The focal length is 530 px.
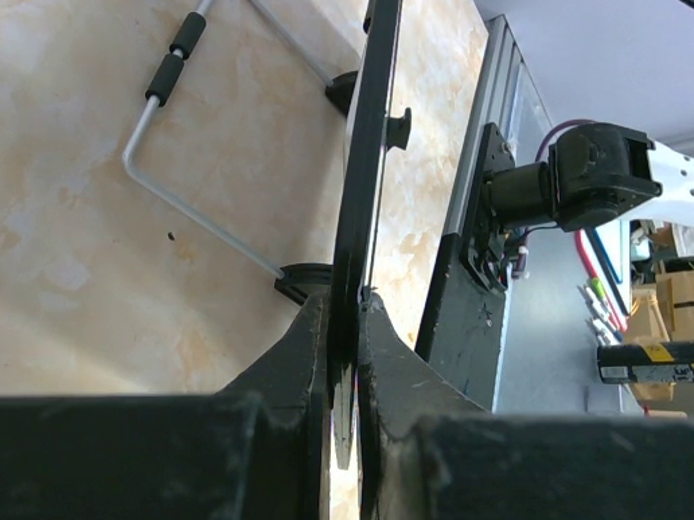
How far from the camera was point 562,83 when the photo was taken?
0.784 meters

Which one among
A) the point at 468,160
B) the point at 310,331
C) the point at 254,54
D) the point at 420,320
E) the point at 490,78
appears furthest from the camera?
the point at 490,78

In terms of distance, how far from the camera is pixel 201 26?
0.268 meters

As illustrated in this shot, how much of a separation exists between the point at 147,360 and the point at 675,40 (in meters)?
0.772

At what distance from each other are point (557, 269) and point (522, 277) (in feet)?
0.546

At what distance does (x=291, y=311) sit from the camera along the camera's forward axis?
306 millimetres

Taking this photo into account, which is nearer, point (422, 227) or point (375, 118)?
point (375, 118)

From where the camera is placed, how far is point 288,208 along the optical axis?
316mm

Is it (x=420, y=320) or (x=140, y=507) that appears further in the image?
(x=420, y=320)

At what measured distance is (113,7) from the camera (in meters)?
0.235

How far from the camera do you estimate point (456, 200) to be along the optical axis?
510 mm

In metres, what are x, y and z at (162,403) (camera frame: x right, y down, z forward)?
(-0.014, 0.011, 0.039)

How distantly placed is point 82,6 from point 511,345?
1.621 feet

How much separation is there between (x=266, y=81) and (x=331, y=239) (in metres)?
0.108

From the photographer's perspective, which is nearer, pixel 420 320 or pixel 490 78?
pixel 420 320

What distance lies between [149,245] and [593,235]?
832 mm

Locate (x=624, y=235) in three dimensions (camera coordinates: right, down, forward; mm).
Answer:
(566, -50, 1070)

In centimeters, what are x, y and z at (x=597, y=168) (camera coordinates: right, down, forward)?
(21.8, -8.0, 45.4)

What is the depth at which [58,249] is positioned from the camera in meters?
0.204

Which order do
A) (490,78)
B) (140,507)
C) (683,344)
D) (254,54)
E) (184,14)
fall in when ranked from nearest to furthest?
1. (140,507)
2. (184,14)
3. (254,54)
4. (490,78)
5. (683,344)

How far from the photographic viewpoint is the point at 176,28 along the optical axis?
263 millimetres

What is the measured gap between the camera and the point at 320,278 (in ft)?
0.974
